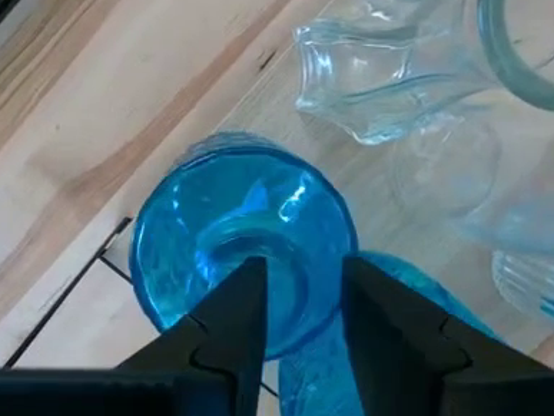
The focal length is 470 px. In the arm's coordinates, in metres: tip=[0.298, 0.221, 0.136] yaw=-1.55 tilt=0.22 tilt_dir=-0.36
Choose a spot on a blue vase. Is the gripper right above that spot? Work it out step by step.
Blue vase: pixel (244, 244)
Spot straight below the gripper: (310, 278)
Error right in the image ~ -0.015 m
Error up in the image ~ 0.008 m
Image right, in the arm's axes = (cos(yaw), sin(yaw)) = (cos(-1.55), sin(-1.55)) = (0.021, -1.000)
Image up, in the arm's axes = (-sin(yaw), cos(yaw)) = (1.000, 0.021)
Move = error right * image right + error up * image up = -0.015 * (0.021, -1.000) + 0.008 * (1.000, 0.021) = (0.008, 0.015) m
New position = tip + move = (0.298, 0.221) + (0.008, 0.015) = (0.306, 0.236) m
Length of the move = sqrt(0.008**2 + 0.015**2) = 0.017 m
Lined up (within 0.02 m)? 0.017 < 0.02, so yes
